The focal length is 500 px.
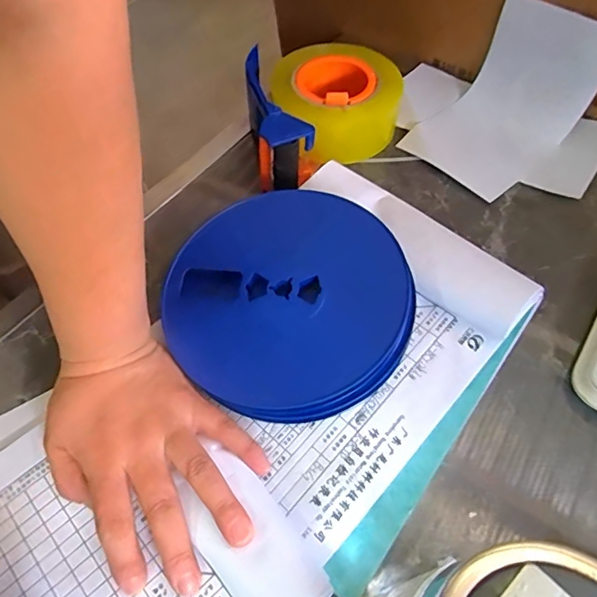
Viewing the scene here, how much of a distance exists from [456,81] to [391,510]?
449 mm

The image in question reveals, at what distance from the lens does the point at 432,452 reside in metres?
0.32

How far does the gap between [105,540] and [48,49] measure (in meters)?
0.23

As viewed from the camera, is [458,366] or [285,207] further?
[285,207]

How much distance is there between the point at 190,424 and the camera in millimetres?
309

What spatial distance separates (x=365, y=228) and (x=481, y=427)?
6.35 inches

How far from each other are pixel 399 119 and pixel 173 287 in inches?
11.30

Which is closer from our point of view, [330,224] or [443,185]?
[330,224]

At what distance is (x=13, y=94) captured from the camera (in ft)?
0.58

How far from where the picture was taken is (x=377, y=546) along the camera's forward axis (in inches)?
11.52

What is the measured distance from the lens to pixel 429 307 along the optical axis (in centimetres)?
37.5

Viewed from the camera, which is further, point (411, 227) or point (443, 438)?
point (411, 227)

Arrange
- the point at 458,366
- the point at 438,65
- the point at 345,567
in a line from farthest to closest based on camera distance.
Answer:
the point at 438,65, the point at 458,366, the point at 345,567

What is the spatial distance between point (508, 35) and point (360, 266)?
27.4cm

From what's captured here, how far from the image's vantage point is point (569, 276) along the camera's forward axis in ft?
1.32

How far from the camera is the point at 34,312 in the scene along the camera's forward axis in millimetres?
385

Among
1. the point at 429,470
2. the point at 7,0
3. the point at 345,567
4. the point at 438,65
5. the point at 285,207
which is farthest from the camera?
the point at 438,65

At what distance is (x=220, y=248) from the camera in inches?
14.87

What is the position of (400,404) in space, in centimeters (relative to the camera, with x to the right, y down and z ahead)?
(6.9, 7.1, 33.6)

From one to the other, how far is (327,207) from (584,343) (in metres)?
0.21

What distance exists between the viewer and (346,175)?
17.24 inches

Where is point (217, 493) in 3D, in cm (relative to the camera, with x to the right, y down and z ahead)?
(-4.5, 10.9, 27.8)

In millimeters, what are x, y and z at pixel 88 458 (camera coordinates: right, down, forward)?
(-120, 91, 281)
